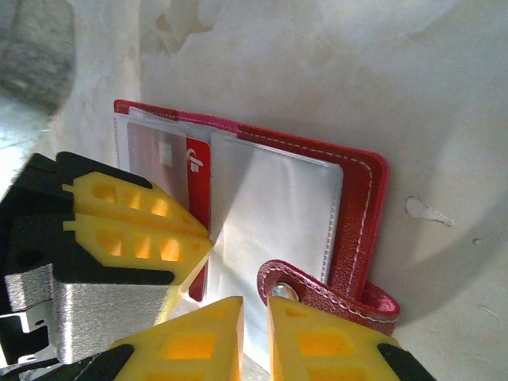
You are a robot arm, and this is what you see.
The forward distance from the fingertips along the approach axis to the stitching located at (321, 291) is 8 mm.
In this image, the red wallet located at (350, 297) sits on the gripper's right.
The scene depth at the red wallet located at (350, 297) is 97 mm.
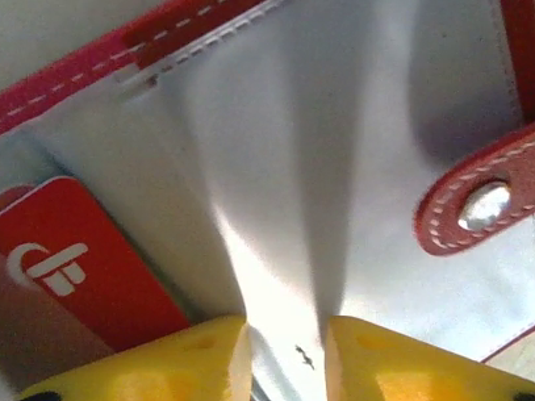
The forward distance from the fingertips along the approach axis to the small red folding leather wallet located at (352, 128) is 8 mm.
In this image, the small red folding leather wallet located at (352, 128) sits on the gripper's right.
